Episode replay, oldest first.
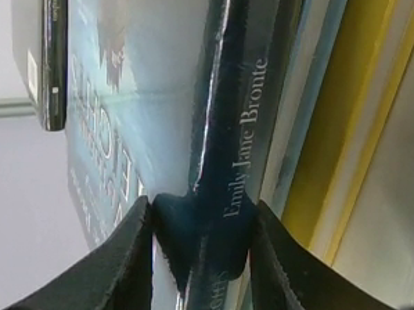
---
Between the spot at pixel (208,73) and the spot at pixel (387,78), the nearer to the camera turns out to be the spot at pixel (208,73).
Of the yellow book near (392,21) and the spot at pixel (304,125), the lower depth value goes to the yellow book near (392,21).
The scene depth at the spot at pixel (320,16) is 12.4 cm.
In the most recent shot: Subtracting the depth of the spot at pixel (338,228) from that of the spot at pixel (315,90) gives -2.1 cm.
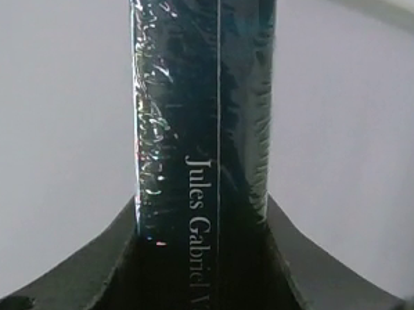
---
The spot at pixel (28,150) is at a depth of 86.2 cm.
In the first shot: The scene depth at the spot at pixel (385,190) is 14.4 cm.
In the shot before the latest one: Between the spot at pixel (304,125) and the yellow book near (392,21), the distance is 3.6 cm.
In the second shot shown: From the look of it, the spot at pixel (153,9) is 9.6 cm from the camera.
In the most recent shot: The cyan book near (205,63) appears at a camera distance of 9.8 cm.
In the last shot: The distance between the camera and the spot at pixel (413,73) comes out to 99.0 cm.
